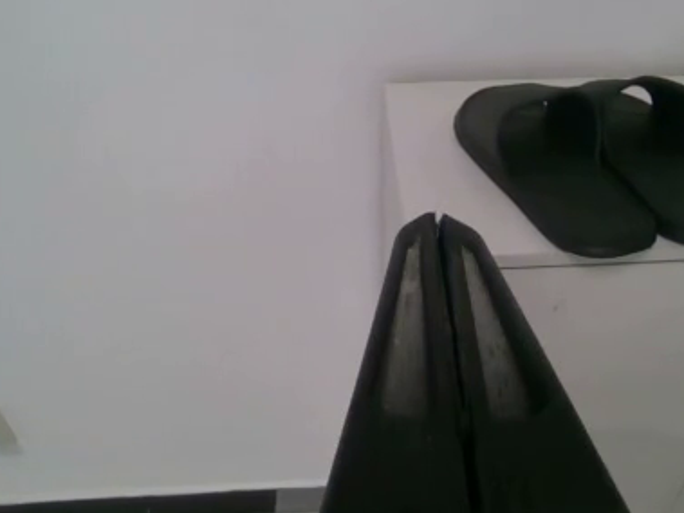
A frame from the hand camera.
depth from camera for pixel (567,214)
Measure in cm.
30 cm
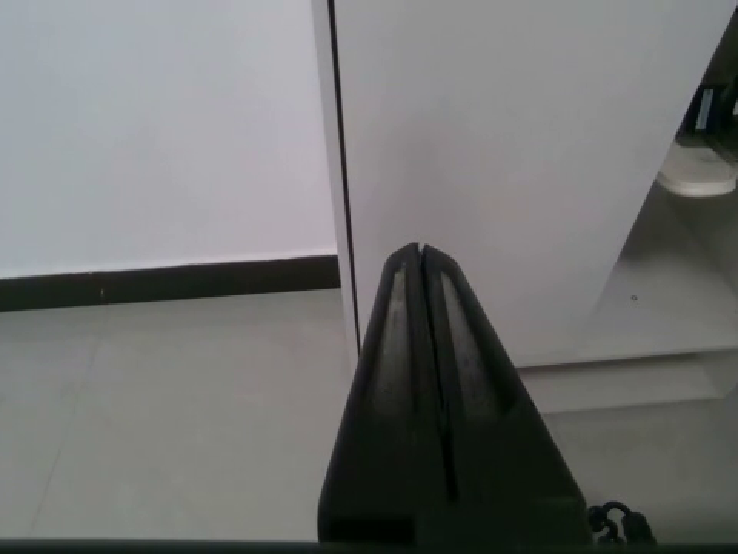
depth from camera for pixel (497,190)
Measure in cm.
33 cm
